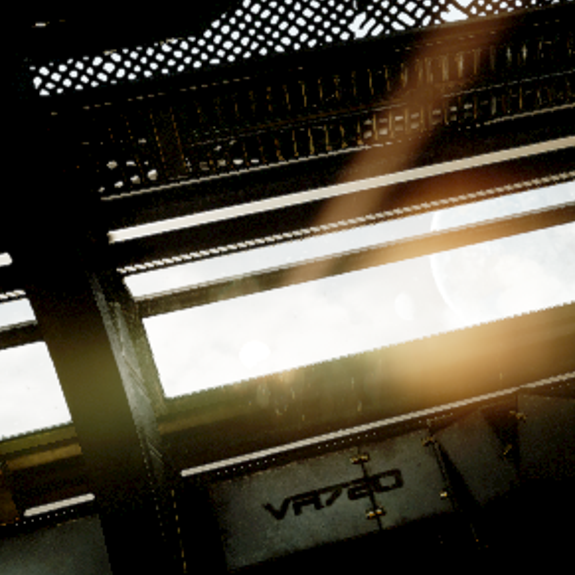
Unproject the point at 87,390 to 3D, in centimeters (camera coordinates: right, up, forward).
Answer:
(-92, -49, 296)

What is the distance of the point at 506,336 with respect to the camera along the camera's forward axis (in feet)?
14.1

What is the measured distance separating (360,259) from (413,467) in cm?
149

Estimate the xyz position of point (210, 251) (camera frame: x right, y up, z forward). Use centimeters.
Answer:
(-42, 18, 356)

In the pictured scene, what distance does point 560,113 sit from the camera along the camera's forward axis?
3.24 metres

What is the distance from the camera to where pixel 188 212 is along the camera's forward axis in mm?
3208

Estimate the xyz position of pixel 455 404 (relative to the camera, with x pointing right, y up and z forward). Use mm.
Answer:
(1204, -840, 4388)

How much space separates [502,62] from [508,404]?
244 cm

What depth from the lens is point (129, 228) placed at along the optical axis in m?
3.21

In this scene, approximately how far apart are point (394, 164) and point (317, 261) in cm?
90

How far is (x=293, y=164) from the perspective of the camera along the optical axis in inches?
123

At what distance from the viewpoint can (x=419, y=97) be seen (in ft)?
10.2

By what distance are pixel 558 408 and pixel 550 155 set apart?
6.13 feet

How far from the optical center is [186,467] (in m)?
4.24

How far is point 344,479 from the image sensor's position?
13.9 ft

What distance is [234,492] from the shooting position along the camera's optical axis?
422 centimetres
